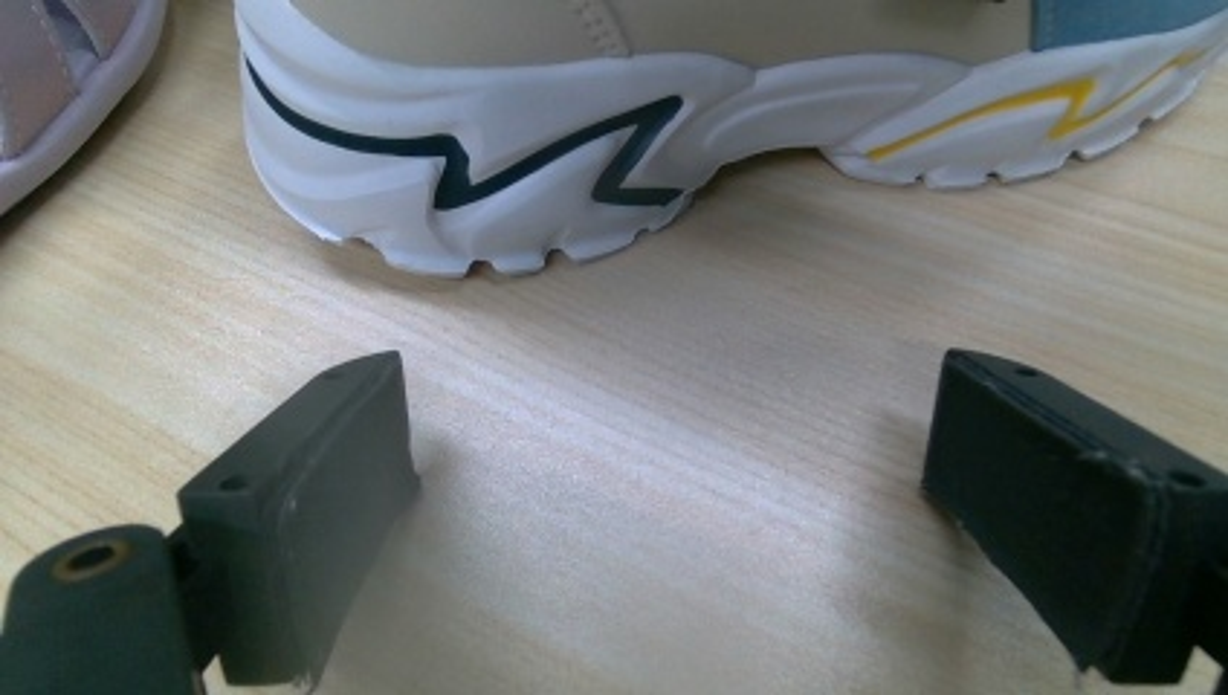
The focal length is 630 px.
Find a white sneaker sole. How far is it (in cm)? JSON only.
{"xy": [580, 120], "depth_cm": 9.8}
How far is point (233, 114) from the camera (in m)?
0.141
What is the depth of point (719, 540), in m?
0.096
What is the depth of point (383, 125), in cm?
9.5
